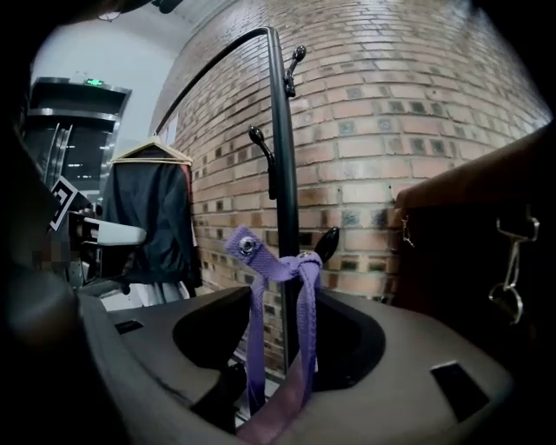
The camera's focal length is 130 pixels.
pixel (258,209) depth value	17.7 in
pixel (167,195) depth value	21.5 in
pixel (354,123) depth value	11.1 in
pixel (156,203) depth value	20.7 in
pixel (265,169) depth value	16.6 in
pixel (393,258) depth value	10.7 in
